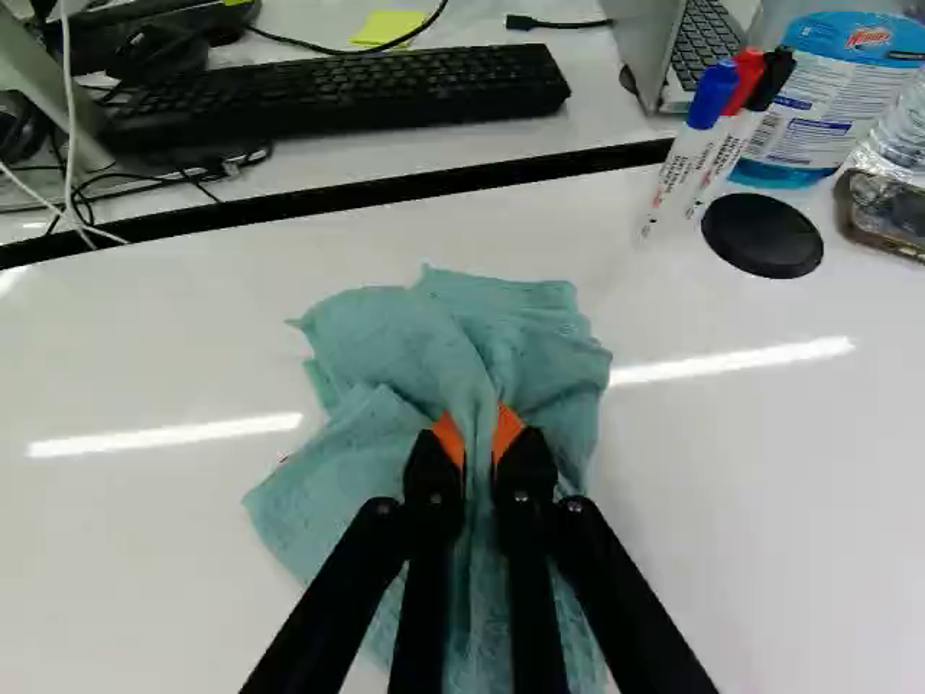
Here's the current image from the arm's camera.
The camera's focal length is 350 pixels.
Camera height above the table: 21 centimetres
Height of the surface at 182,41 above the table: 4 centimetres
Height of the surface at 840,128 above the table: 5 centimetres
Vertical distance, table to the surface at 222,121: 3 centimetres
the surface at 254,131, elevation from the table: 2 centimetres
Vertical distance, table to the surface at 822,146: 4 centimetres
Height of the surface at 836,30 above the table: 11 centimetres
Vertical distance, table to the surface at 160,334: 0 centimetres
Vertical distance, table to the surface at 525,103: 2 centimetres
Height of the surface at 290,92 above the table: 3 centimetres
